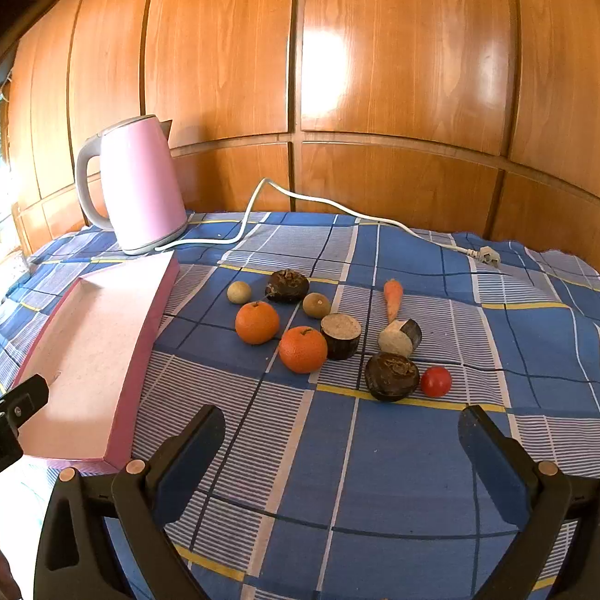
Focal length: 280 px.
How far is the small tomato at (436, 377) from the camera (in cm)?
21.9
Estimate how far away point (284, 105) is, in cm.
39.6
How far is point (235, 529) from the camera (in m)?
0.130
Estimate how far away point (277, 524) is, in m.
0.136
